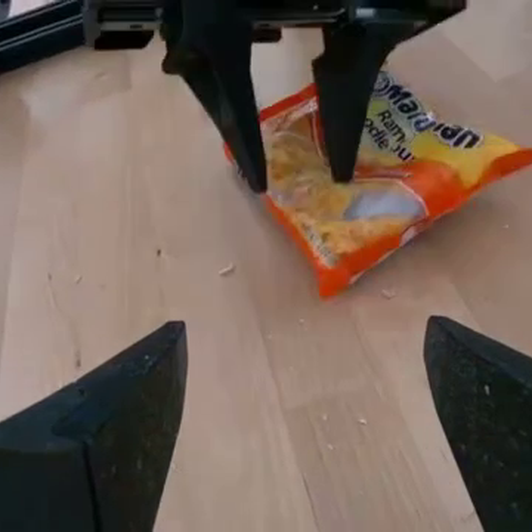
Getting the TCP in line with the orange Maruchan packet at (432,160) takes 7.5 cm right and 2.0 cm up.
Depth-wise, along the approach, the orange Maruchan packet at (432,160) lies in front of the fingers by 14.9 cm.
